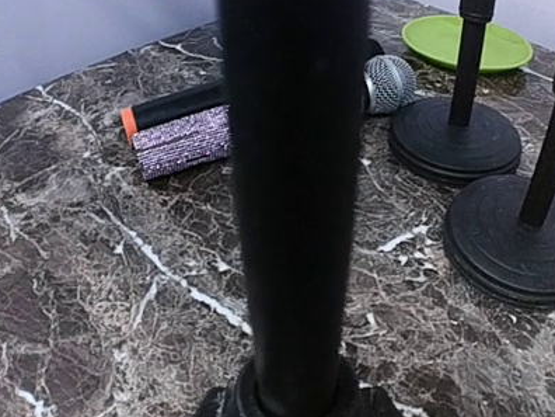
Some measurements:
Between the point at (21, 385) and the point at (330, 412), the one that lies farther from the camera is the point at (21, 385).
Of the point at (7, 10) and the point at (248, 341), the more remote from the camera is the point at (7, 10).
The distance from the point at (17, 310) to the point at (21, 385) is 55mm.
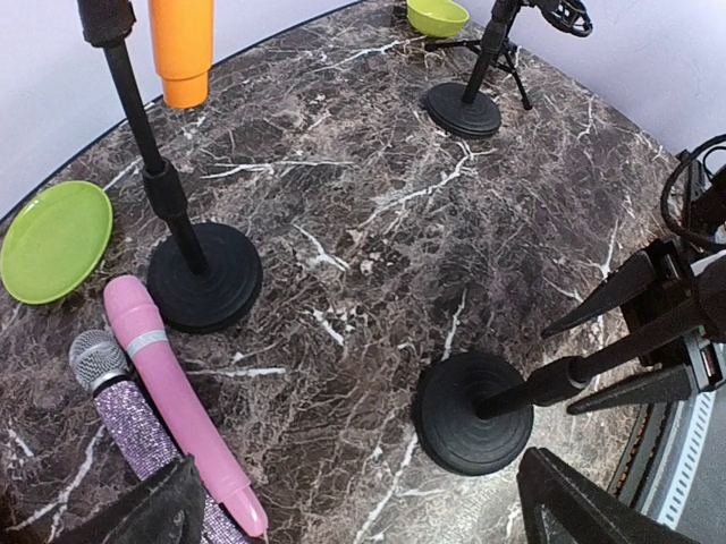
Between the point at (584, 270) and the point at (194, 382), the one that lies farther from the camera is the point at (584, 270).
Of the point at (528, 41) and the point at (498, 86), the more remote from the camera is the point at (528, 41).
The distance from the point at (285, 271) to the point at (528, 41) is 745mm.
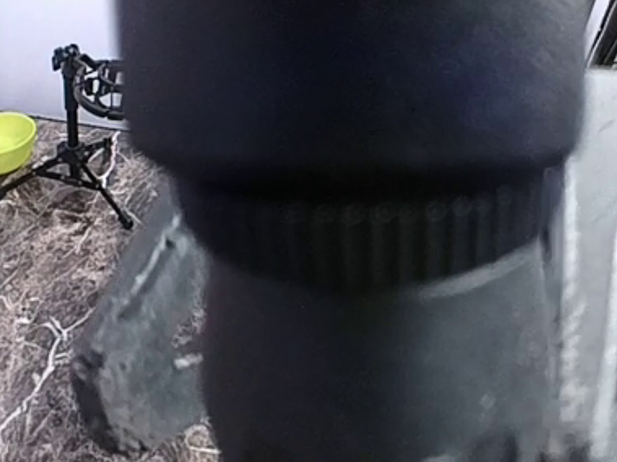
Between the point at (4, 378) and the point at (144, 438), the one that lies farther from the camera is the point at (4, 378).
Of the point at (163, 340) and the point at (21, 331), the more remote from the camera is the point at (21, 331).
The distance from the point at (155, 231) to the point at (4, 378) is 485mm.
